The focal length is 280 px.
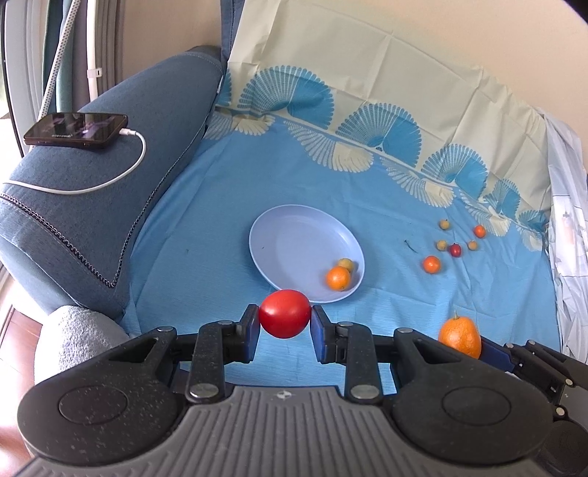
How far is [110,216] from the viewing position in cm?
27.3

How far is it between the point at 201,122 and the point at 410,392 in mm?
627

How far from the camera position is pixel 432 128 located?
2.202 feet

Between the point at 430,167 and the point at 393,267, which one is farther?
the point at 430,167

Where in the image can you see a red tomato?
[285,313]

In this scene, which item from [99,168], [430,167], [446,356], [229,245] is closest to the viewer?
[446,356]

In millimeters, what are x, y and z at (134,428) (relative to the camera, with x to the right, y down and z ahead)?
(-32, 39, 42)

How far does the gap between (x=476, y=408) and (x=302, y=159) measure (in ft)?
2.012

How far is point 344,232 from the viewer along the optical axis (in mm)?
479

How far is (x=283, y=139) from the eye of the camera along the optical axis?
0.629 m

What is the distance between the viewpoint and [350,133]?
2.297ft

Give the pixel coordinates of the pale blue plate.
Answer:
(294, 242)

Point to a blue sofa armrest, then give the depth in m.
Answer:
[92,191], 0.240 m

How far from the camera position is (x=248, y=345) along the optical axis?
0.102 meters

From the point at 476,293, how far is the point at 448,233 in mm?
172

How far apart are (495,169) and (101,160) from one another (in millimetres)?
1035

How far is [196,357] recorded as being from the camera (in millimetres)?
75

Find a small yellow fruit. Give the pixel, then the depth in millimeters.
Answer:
[346,264], 428 millimeters

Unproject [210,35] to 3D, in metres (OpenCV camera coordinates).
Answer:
(-0.250, -0.688, 0.670)

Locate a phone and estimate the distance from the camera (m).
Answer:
(75, 130), 0.249 m

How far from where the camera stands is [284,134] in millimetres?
638

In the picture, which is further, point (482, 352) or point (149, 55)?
point (149, 55)
